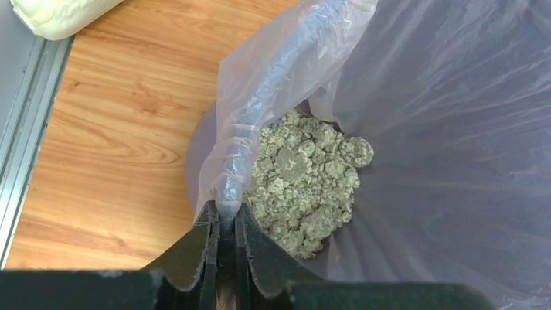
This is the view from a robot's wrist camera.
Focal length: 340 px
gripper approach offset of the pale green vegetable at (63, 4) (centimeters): 28
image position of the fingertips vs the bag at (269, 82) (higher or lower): lower
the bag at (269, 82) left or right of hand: right
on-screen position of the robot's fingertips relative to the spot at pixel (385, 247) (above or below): above
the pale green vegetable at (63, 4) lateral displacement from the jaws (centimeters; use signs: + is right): -18
